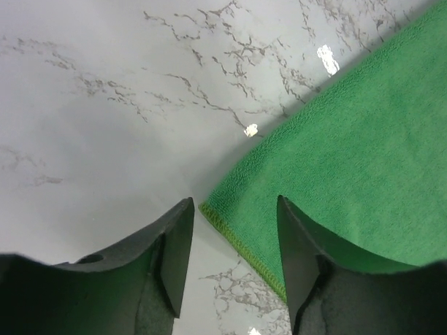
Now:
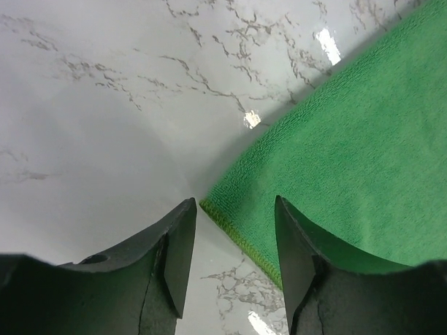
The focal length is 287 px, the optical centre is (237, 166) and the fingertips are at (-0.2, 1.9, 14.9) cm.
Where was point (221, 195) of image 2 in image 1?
[218, 199]
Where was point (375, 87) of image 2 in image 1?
[360, 102]
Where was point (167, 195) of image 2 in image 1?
[166, 198]
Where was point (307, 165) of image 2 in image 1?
[298, 173]
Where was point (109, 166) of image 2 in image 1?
[117, 171]
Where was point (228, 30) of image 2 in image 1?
[226, 51]
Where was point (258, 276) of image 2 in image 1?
[253, 278]
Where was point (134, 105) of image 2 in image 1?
[141, 117]
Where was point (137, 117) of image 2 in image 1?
[143, 128]
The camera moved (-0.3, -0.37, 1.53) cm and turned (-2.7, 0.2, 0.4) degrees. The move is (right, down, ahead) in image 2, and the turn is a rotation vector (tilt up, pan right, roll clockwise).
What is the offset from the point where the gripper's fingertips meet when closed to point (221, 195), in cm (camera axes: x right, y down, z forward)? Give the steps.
Same point in image 1: (218, 199)
Lens distortion: small
With the camera's turn undone = (218, 199) rotated by (2.7, -0.2, -0.4) degrees = (217, 186)
Shift in y = 186 - 195 = -9 px, too small to triangulate
Depth by eye ≈ 15.9 cm
Right of the camera = (x - centre x) * depth / focal length = (221 - 237) * 15.9 / 287 = -0.9 cm
Down from the camera = (y - centre y) * depth / focal length = (195 - 166) * 15.9 / 287 = 1.6 cm
Offset = (right, down, depth) - fingertips = (-0.9, 1.6, 15.9) - (-0.2, 1.9, 14.9) = (-0.7, -0.3, 1.0) cm
Would the fingertips close on that exact spot? maybe
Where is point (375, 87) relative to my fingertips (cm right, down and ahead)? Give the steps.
Same point in image 1: (360, 102)
Lens distortion: small
With the camera's turn undone = (360, 102) rotated by (2.7, -0.2, -0.4) degrees = (360, 87)
Shift in x = 360 - 375 = -15 px
Pixels from centre = 360 - 237 = 123 px
Depth = (focal length * move right - pixels from centre * move ahead) / shift = (287 * (-0.3) - 123 * 1.53) / (-15) = (-86.1 - 188.19) / (-15) = -274.29 / (-15) = 18.3 cm
Right of the camera = (x - centre x) * depth / focal length = (375 - 237) * 18.3 / 287 = 8.8 cm
Down from the camera = (y - centre y) * depth / focal length = (87 - 166) * 18.3 / 287 = -5.0 cm
Offset = (right, down, depth) - fingertips = (8.8, -5.0, 18.3) - (-0.2, 1.9, 14.9) = (9.0, -6.9, 3.4) cm
Would the fingertips close on that exact spot? no
